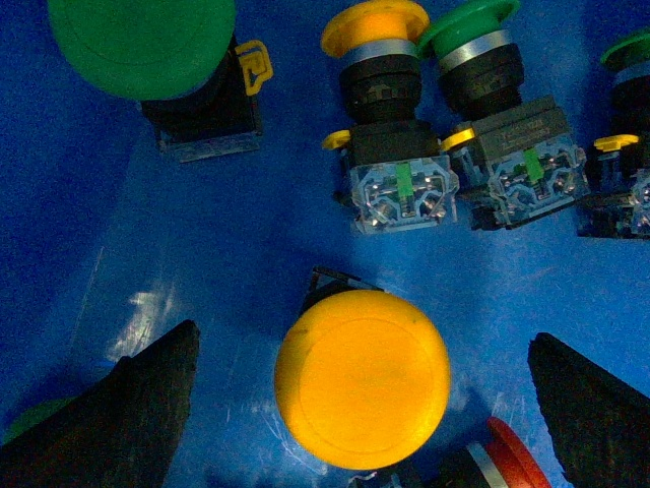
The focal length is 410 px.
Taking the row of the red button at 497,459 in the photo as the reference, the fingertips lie above it.
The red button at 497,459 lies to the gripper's right.
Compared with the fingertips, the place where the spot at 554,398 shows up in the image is lower.
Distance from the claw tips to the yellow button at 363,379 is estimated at 2 cm.
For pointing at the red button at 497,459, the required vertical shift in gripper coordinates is down.
